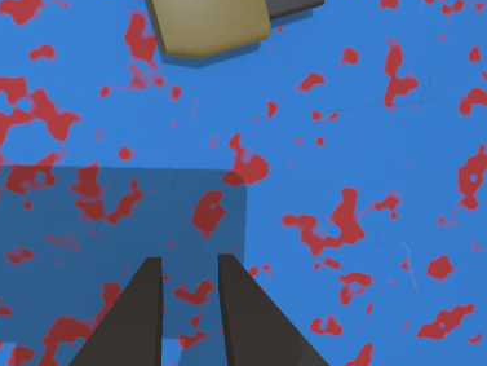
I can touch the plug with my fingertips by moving 0.6 cm right, 4.7 cm up and 0.9 cm forward.
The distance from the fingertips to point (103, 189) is 2.3 cm.
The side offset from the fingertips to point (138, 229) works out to 1.0 cm left.
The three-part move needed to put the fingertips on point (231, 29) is 0.7 cm right, 4.3 cm up and 0.8 cm forward.
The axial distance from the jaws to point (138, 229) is 0.6 cm.
